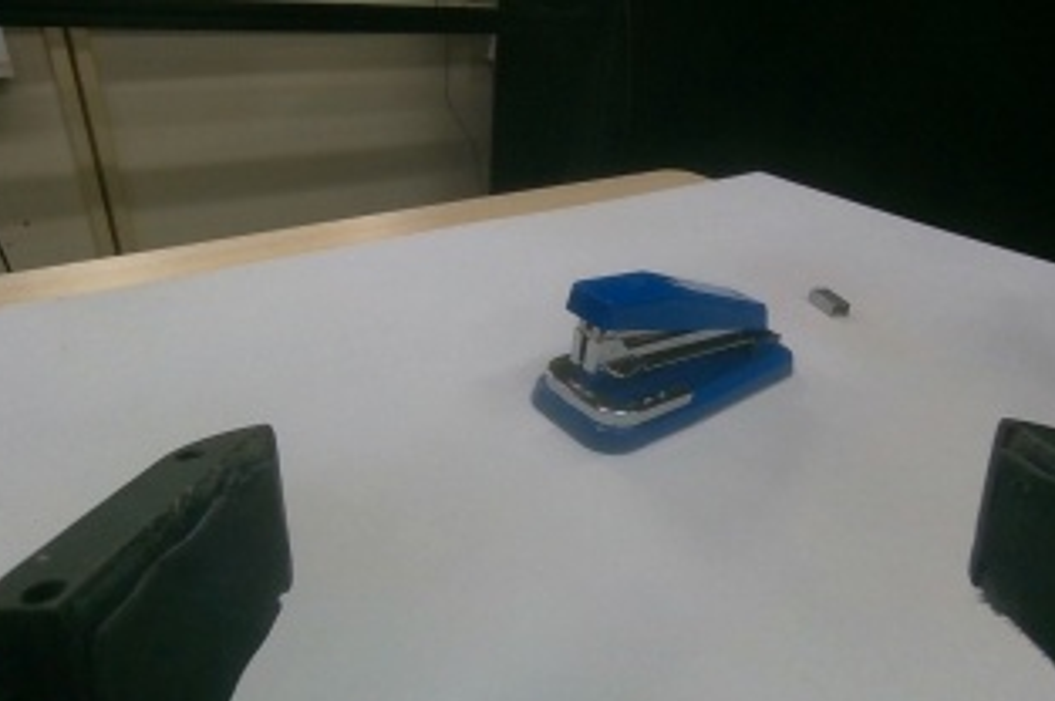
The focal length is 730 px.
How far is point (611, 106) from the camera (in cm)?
145.4
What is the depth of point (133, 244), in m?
1.396
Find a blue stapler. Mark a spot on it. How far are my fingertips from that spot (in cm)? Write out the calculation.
Where the fingertips would meet: at (619, 453), depth ≈ 11.4 cm
Blue stapler: at (679, 348), depth ≈ 32.5 cm
Ahead = object depth - fingertip depth = 32.5 - 11.4 = 21.1 cm
Right of the fingertips ≈ 4.5 cm
Down from the fingertips ≈ -3.2 cm
Total distance = √(ahead² + right² + down²) = √(21.1² + 4.5² + (-3.2)²) = 21.8 cm
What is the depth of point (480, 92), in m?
1.832
